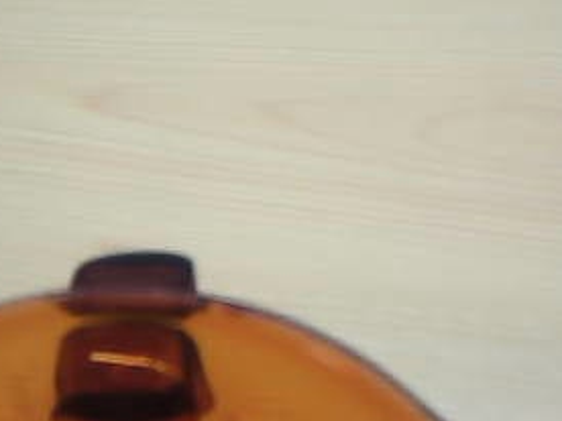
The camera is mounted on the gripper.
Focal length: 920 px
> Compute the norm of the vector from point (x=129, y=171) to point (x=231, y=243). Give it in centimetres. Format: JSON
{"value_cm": 5.3}
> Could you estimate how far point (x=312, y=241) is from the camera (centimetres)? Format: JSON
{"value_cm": 30.0}
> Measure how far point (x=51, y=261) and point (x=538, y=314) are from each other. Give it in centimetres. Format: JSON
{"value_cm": 15.2}
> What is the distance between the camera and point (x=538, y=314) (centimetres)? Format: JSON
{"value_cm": 27.5}
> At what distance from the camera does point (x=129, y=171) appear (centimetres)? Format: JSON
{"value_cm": 32.7}
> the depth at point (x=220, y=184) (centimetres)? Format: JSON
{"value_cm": 32.1}
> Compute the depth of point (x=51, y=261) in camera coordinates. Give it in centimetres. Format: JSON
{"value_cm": 29.6}
